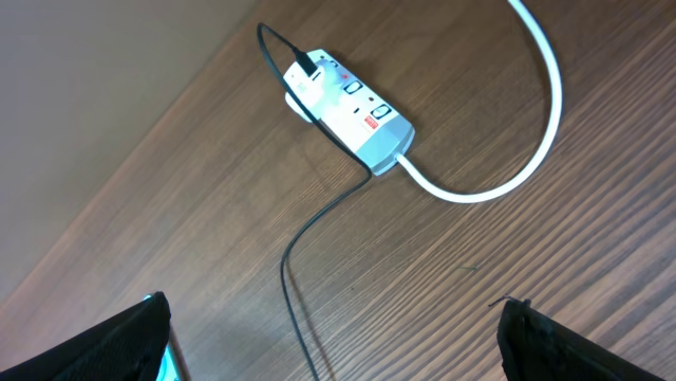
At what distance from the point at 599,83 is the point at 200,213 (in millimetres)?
492

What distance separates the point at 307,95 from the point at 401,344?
0.906 ft

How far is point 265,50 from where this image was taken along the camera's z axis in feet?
1.76

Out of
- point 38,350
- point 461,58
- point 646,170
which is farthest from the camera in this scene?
point 38,350

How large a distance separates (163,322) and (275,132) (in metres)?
0.40

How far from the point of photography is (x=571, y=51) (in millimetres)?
324

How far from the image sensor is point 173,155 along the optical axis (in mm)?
573

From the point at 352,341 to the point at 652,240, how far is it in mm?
261

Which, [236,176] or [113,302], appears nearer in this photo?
[236,176]

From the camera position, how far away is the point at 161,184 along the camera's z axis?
56.5 cm

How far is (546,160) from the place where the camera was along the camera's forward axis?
0.31m

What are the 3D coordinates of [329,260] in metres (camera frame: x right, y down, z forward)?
(-0.006, 0.078, 0.377)

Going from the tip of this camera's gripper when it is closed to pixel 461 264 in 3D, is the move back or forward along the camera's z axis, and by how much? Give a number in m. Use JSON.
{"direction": "forward", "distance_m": 0.218}

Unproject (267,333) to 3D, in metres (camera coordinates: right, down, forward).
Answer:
(-0.075, 0.162, 0.384)

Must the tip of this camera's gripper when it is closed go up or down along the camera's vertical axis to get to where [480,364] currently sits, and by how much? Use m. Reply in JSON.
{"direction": "down", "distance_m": 0.110}

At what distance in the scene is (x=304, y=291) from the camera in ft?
1.24

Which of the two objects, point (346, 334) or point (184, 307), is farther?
point (184, 307)

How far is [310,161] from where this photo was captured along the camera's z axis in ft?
1.41

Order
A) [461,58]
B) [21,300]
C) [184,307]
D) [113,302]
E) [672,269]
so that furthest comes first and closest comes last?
[21,300] > [113,302] > [184,307] > [461,58] > [672,269]

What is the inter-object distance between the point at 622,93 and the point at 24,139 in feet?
2.53

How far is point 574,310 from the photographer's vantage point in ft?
0.87

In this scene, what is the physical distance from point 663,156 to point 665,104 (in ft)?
0.15

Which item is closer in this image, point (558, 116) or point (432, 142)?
point (558, 116)

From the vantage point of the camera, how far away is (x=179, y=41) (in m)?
0.57

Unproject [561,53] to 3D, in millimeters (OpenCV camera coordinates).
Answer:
(219, -132, 328)

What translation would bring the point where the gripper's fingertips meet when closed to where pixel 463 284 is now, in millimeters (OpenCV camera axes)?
(116, 50, 212)

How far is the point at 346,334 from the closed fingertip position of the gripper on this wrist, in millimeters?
271
